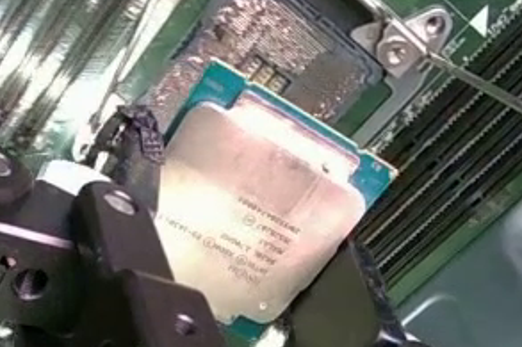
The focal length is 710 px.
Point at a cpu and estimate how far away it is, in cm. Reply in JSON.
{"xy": [261, 214], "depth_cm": 14.9}
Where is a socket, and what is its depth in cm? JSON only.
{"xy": [269, 41], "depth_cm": 20.3}
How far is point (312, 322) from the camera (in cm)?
15.3
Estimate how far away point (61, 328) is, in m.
0.114
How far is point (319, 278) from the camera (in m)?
0.158
